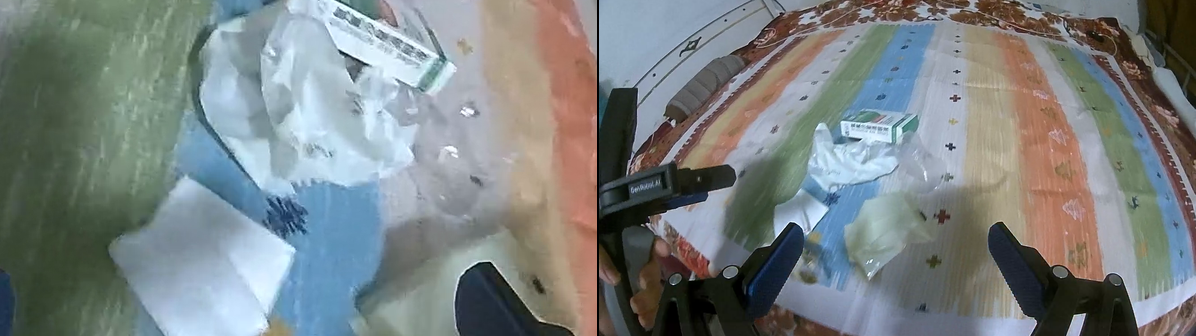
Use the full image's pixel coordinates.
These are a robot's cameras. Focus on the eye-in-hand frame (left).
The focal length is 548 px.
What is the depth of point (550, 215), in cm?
35.7
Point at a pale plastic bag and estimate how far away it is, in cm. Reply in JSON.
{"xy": [412, 297], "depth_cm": 23.4}
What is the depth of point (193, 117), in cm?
26.7
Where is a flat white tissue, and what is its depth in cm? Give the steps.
Position in the image: (203, 284)
Endpoints: (153, 214), (263, 333)
Span in pixels = √((263 - 153)² + (333 - 214)²) = 162 px
Physical span ≈ 6.8 cm
Distance from the camera = focal length × physical span / span in pixels = 548 × 6.8 / 162 = 23.0 cm
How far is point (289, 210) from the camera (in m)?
0.27
